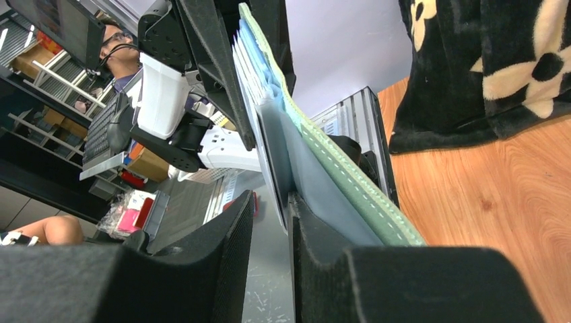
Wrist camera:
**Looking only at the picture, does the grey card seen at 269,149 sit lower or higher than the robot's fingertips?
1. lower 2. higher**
2. higher

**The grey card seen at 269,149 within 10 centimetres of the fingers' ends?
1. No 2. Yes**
2. Yes

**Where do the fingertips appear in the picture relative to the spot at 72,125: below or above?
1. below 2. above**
1. below

